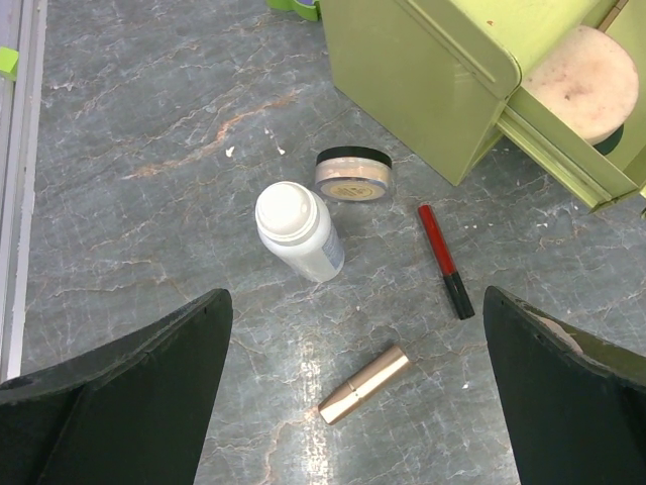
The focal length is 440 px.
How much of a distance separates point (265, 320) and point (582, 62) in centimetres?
30.7

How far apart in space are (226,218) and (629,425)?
35.9 cm

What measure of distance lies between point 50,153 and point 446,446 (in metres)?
0.44

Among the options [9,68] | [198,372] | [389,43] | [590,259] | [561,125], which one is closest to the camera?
[198,372]

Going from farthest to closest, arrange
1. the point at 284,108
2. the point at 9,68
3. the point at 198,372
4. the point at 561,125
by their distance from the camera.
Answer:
the point at 9,68 > the point at 284,108 > the point at 561,125 > the point at 198,372

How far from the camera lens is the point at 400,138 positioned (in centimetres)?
38.9

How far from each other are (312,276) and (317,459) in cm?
14.5

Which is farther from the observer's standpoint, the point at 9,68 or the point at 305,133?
the point at 9,68

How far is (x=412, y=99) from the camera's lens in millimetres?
313

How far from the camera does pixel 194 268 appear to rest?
0.39 meters

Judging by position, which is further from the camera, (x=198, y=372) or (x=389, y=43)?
(x=389, y=43)

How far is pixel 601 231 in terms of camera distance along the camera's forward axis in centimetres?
35.2

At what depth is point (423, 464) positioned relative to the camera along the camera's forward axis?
0.33 meters

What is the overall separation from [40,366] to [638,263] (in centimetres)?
51.2

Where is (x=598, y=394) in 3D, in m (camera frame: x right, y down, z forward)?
(0.050, 0.028, 0.074)

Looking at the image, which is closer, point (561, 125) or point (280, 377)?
point (561, 125)

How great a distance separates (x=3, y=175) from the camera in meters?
0.47

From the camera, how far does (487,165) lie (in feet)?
1.23

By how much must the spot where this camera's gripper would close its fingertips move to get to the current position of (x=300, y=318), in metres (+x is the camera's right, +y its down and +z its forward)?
(-0.029, 0.045, 0.220)

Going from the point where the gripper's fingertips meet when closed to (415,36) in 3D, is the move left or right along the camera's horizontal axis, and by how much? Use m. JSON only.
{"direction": "right", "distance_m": 0.043}

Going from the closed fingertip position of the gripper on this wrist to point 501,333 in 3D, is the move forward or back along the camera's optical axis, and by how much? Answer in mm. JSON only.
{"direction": "back", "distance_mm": 23}

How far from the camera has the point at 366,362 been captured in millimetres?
354

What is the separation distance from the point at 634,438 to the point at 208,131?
40.6 cm

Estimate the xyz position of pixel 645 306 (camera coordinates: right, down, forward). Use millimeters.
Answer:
(266, 53, 335)

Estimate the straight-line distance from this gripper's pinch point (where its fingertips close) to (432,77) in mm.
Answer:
182

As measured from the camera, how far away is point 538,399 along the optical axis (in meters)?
0.10

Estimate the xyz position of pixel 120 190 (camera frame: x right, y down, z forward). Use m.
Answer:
(-0.183, -0.047, 0.413)
